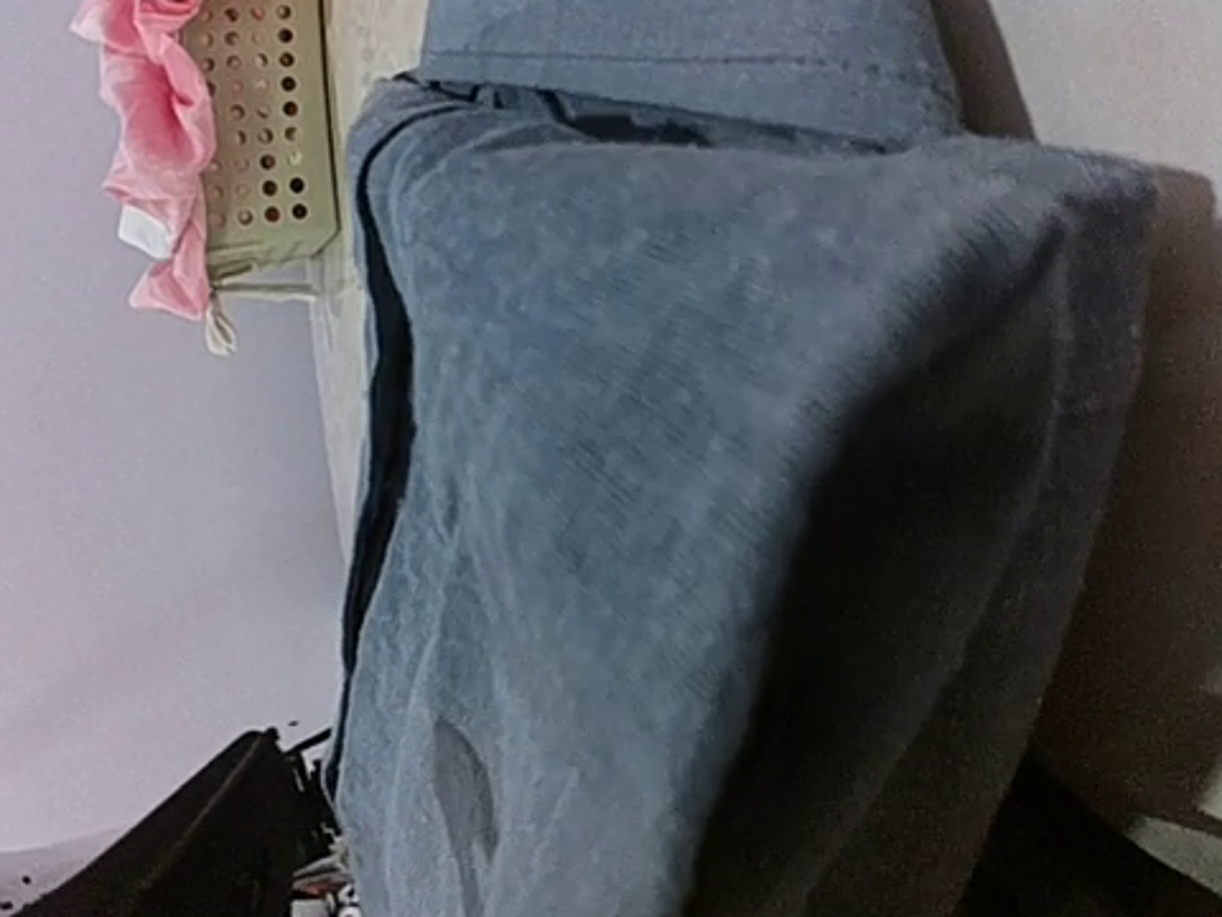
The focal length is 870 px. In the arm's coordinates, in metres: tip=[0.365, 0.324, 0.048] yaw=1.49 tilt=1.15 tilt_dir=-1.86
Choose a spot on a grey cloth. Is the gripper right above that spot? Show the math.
Grey cloth: at (757, 352)
Spot straight below the gripper: (873, 685)
Error right in the image ≈ 0.030 m (measured parallel to the ground, though from here the point appears left of the landing spot)
Error up in the image ≈ 0.061 m
Image right, in the arm's axes = (cos(yaw), sin(yaw)) = (cos(1.49), sin(1.49)) = (0.081, 0.997)
Image up, in the arm's axes = (-sin(yaw), cos(yaw)) = (-0.997, 0.081)
Move = error right × image right + error up × image up = 0.030 × (0.081, 0.997) + 0.061 × (-0.997, 0.081) = (-0.058, 0.035) m
Target = tip + move = (0.365, 0.324) + (-0.058, 0.035) = (0.307, 0.359) m
Length of the move = √((-0.058)² + 0.035²) = 0.068 m
Lined up (within 0.02 m)? 0.068 ≥ 0.02, so no
